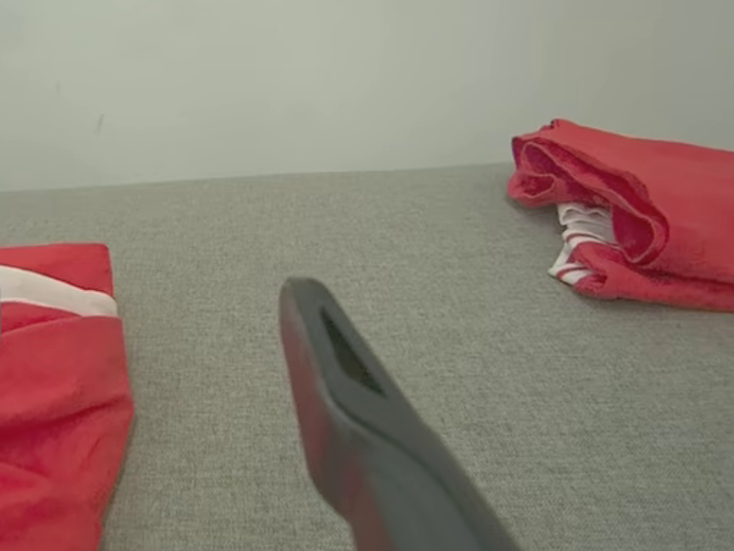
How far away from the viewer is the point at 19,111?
59.8 centimetres

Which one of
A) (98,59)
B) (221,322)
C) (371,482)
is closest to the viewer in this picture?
(371,482)

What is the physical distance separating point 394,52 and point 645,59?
0.210 meters

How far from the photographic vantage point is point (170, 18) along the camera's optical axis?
1.939 ft

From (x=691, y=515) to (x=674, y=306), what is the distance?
0.120m

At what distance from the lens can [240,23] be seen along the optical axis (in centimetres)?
60.5

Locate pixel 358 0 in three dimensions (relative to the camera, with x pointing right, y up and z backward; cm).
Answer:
(-0.8, 23.0, -61.6)

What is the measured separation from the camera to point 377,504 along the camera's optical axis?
0.252 feet

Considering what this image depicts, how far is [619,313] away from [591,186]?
7.9 centimetres

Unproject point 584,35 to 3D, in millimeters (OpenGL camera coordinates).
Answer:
(175, 201, -664)

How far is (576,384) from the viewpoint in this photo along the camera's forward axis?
29.9 centimetres

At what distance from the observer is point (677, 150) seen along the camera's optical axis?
0.470m

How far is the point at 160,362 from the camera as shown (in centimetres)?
28.0

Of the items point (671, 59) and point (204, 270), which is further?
point (671, 59)

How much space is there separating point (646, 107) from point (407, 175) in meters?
0.302

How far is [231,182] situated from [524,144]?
0.592 ft

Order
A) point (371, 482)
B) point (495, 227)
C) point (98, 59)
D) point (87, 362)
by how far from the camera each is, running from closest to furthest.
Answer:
point (371, 482) → point (87, 362) → point (495, 227) → point (98, 59)

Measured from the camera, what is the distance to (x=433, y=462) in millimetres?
81

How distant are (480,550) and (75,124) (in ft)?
2.060

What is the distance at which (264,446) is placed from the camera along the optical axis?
0.817 ft

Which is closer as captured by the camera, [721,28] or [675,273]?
[675,273]

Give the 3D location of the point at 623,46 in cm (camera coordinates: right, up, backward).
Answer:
(20.7, 19.2, -67.4)

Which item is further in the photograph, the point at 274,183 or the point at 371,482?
the point at 274,183
